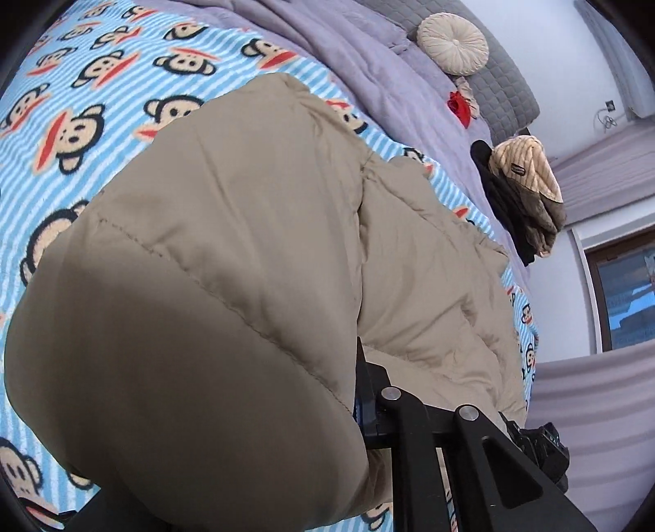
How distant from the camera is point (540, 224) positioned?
0.578 m

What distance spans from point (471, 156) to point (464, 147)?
0.048 m

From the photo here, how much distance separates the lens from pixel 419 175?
231mm

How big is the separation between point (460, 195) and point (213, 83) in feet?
1.425

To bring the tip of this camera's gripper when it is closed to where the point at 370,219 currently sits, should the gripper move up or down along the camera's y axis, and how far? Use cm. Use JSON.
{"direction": "up", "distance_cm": 7.2}

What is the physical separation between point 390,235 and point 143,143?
0.209 m

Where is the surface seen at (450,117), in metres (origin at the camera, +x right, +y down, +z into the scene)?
(0.382, -0.515, 0.615)

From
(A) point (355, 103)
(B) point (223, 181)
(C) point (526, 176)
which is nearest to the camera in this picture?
(B) point (223, 181)

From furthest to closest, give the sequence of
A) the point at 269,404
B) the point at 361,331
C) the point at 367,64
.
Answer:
the point at 367,64 → the point at 361,331 → the point at 269,404

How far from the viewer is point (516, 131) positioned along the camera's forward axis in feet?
3.471

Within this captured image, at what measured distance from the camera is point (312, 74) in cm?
26.4

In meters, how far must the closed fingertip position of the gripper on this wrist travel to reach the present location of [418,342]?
0.056

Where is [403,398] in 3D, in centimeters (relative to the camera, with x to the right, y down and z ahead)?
(2.3, 3.7, 7.1)

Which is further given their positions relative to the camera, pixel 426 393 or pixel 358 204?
pixel 358 204

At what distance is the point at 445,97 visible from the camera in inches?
31.37

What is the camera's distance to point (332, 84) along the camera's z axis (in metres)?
0.293

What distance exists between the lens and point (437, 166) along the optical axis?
38.8 centimetres

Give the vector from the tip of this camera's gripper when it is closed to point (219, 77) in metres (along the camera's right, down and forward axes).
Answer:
(-0.121, -0.258, 0.062)

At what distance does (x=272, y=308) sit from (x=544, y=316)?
143.1cm

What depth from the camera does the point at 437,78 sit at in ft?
2.549

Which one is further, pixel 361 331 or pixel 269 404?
pixel 361 331

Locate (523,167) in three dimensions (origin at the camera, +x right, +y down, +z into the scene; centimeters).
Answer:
(54.2, -31.4, 49.9)

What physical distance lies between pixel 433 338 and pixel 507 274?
518 millimetres

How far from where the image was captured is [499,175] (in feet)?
1.966

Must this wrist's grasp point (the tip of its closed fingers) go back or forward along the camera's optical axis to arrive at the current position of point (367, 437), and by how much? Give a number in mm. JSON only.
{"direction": "back", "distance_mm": 69}

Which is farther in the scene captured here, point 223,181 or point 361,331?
point 361,331
